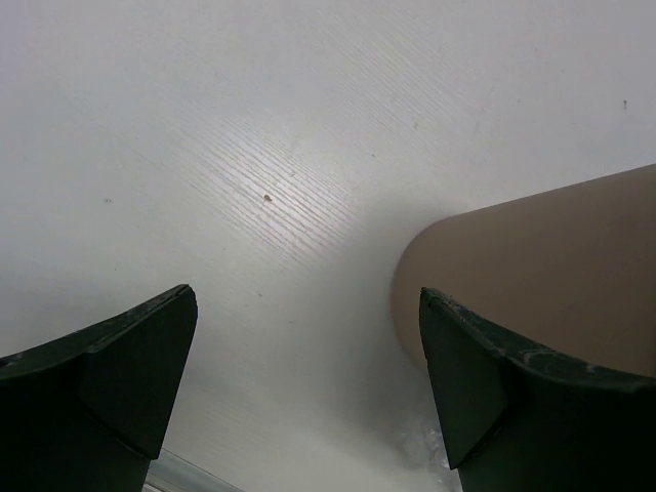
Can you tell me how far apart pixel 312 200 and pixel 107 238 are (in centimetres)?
16.2

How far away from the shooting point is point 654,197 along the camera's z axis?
0.502ft

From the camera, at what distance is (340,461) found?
34.5 cm

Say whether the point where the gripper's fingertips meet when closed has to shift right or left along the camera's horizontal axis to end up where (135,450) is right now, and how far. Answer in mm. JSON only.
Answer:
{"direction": "left", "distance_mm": 42}

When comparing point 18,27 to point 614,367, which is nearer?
point 614,367

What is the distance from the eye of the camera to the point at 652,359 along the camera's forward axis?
133 mm

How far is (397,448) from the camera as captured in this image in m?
0.36

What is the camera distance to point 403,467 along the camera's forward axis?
360 millimetres

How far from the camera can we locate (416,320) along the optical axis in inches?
12.40

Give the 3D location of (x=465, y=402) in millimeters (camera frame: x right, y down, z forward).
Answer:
(37, 38, 100)

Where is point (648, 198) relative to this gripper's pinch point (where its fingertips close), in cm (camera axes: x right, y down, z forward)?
(13.4, -3.7, 0.6)

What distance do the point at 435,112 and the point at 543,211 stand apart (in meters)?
0.20

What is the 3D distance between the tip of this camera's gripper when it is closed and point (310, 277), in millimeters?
190

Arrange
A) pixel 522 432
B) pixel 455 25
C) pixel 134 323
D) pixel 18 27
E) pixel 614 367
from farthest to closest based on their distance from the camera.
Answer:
pixel 455 25, pixel 18 27, pixel 614 367, pixel 134 323, pixel 522 432

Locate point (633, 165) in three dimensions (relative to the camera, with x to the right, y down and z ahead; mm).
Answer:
(345, -93, 438)

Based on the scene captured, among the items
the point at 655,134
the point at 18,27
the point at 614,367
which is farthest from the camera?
the point at 655,134

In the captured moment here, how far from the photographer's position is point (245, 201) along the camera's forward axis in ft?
1.07

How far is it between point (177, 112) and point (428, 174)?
222mm

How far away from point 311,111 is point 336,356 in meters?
0.21

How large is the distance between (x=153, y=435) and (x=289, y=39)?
1.056ft

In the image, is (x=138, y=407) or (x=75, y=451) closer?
(x=75, y=451)

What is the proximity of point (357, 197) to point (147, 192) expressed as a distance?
171 mm

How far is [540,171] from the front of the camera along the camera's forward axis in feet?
1.33

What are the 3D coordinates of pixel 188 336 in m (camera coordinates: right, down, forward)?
(-0.047, 0.031, 0.142)

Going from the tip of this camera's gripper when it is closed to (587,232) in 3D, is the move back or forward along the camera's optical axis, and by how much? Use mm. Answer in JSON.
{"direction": "forward", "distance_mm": 22}

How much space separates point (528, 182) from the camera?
1.312 feet

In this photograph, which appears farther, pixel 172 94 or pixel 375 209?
pixel 375 209
